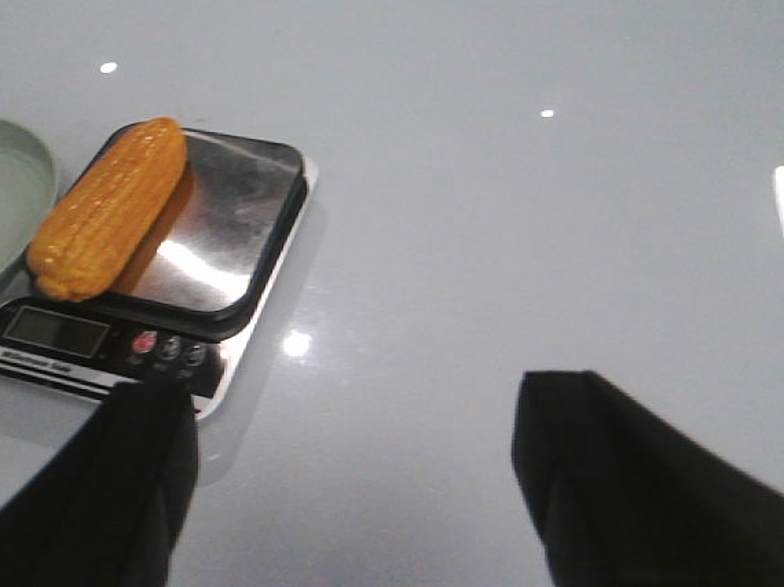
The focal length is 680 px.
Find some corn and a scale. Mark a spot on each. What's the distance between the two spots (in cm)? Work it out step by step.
Corn: at (94, 228), depth: about 34.9 cm
Scale: at (176, 318), depth: about 37.1 cm
Gap in the image plane: about 6.1 cm
Depth gap = 37.1 - 34.9 = 2.2 cm
Straight-line distance = sqrt(gap in the image plane^2 + depth gap^2) = sqrt(6.1^2 + 2.2^2) = 6.5 cm
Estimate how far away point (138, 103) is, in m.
0.545
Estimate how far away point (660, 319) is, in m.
0.390
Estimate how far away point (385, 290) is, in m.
0.411
